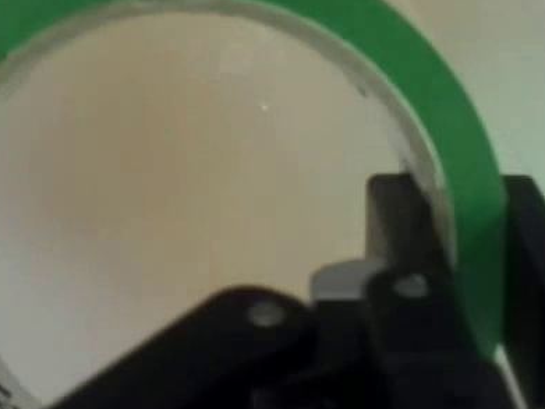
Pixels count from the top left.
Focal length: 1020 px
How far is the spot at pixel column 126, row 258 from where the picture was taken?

Roughly 23.1 cm.

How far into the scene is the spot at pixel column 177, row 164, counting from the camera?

Roughly 22.6 cm.

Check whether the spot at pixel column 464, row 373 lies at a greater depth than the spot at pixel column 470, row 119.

No.

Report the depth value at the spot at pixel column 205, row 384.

Roughly 10.8 cm.

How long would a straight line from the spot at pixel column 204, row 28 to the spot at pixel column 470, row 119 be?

Roughly 8.3 cm.

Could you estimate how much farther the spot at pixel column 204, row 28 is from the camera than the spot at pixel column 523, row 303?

Roughly 7.0 cm.

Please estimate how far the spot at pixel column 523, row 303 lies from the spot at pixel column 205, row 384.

Roughly 6.0 cm.

